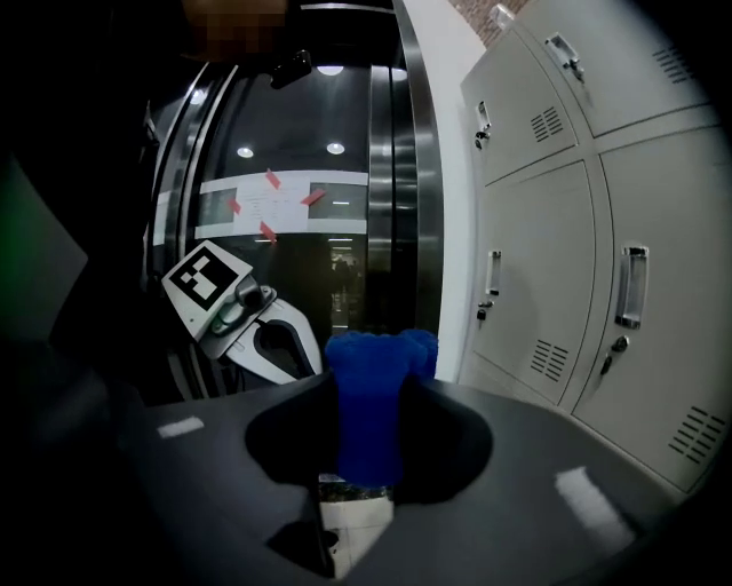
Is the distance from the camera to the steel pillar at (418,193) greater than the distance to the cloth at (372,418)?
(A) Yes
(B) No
A
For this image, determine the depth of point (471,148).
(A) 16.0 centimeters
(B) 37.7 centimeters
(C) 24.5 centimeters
B
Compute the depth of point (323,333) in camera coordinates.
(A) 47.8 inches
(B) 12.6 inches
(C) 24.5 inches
C
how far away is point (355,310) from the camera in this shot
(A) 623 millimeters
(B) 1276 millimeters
A
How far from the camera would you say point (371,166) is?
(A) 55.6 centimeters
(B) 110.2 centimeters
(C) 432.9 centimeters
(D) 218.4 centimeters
A
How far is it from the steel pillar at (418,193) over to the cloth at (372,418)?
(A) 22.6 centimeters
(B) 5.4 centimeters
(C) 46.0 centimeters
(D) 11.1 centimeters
C
